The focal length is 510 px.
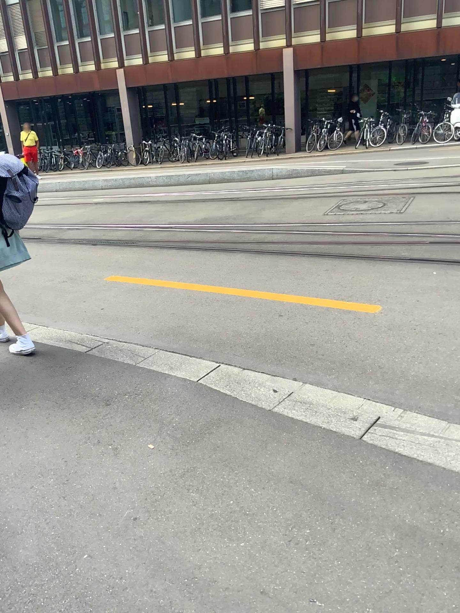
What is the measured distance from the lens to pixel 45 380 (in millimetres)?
3107

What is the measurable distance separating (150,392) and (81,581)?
49.1 inches

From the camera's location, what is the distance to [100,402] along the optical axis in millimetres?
2789

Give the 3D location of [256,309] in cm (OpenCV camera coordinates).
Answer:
(23, 8, 421)

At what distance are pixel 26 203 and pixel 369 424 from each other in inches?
98.5

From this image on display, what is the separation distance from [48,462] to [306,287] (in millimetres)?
2924

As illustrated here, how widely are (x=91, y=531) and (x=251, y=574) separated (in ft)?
2.08

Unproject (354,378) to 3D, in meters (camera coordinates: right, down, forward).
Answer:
(0.73, 0.46, 2.97)

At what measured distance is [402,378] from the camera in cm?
292

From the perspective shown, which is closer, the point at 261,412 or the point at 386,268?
the point at 261,412

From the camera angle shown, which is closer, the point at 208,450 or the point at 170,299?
the point at 208,450

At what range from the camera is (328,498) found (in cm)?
200

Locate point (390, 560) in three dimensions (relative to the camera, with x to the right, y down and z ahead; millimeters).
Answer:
(539, 870, 1700)

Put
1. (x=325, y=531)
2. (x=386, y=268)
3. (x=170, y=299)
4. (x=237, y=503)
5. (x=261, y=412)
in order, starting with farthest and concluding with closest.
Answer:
(x=386, y=268) → (x=170, y=299) → (x=261, y=412) → (x=237, y=503) → (x=325, y=531)

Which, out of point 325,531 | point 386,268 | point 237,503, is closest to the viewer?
point 325,531

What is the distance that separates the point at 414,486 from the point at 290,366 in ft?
4.08

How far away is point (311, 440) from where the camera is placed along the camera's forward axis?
2.38 meters

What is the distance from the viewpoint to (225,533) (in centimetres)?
185

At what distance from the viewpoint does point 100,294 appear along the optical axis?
498 cm

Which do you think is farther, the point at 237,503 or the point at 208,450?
the point at 208,450

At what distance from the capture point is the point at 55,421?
8.65 feet

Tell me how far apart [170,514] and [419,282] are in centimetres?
325

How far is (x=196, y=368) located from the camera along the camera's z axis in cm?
316
